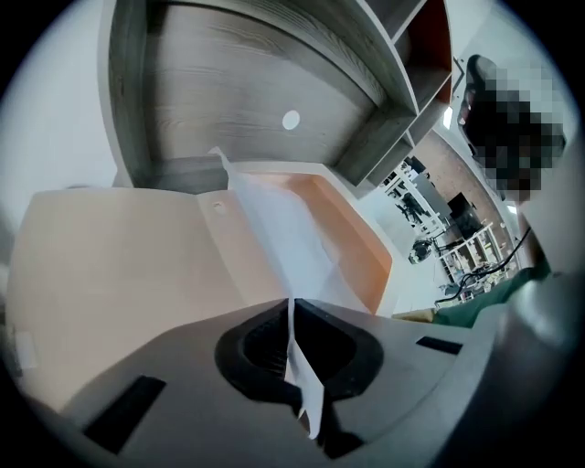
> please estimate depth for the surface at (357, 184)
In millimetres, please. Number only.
521
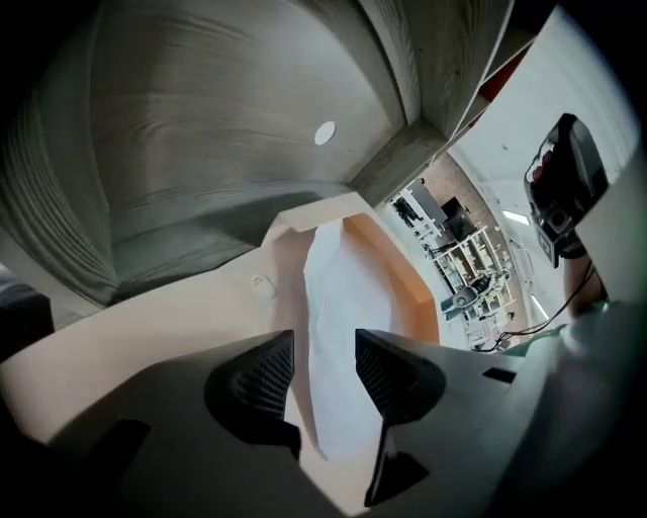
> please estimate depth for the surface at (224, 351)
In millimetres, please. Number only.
56
